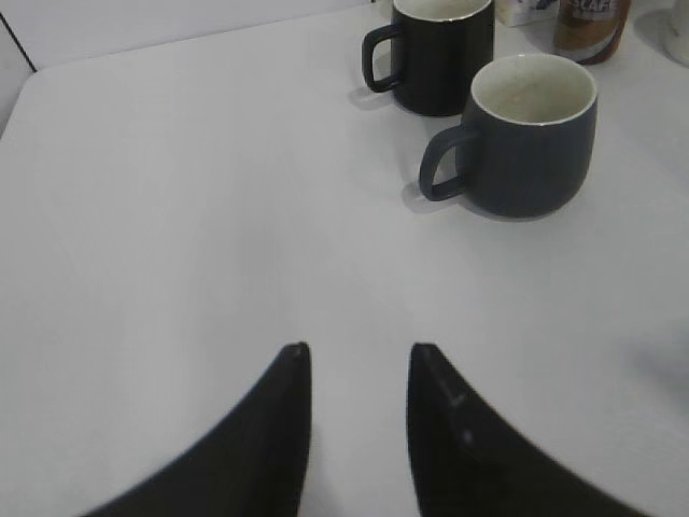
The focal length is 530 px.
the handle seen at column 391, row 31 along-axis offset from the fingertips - 35.9 centimeters
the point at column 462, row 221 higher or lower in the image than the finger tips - higher
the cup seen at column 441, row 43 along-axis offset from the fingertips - 34.5 centimeters
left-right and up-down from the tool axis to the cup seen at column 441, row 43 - right: 7.1 centimeters, then up: 7.0 centimeters
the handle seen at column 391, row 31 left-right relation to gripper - right
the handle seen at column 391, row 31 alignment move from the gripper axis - right: 3.2 centimeters, then up: 7.9 centimeters
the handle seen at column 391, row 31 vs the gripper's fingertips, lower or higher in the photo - higher
